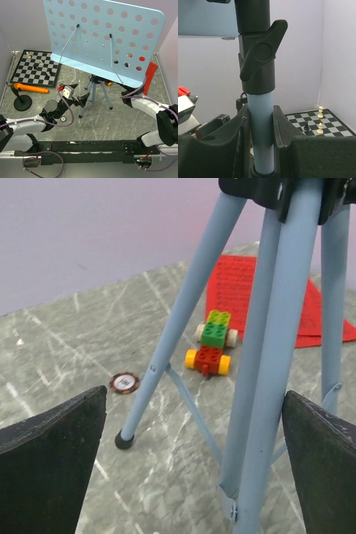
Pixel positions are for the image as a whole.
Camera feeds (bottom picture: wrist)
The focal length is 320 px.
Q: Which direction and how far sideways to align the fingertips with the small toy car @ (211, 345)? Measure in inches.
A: 0.5 inches right
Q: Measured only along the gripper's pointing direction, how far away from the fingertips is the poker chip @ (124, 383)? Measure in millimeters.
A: 166 millimeters
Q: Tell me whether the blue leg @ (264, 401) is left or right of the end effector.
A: right
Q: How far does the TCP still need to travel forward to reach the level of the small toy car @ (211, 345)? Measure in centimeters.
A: 22.5 centimeters
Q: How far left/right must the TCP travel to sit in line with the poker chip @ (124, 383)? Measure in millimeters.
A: 107 millimeters left
